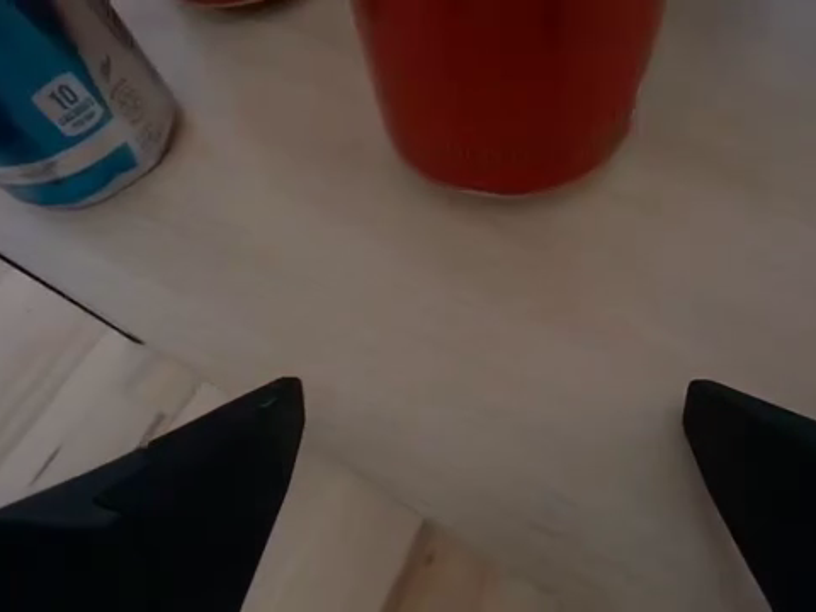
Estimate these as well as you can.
Question: If the gripper were to line up with the blue can at pixel <48, 96>, would it shift left or right?
1: right 2: left
Answer: 2

Question: How far is the blue can at pixel <48, 96> displaced vertically from the end effector's aim, in the end effector frame?
1: down 5.9 cm 2: up 5.9 cm
Answer: 2

Question: Please estimate how far the blue can at pixel <48, 96> lies ahead of the gripper tips along its pointing axis.
1: 7.3 cm 2: 3.6 cm
Answer: 2

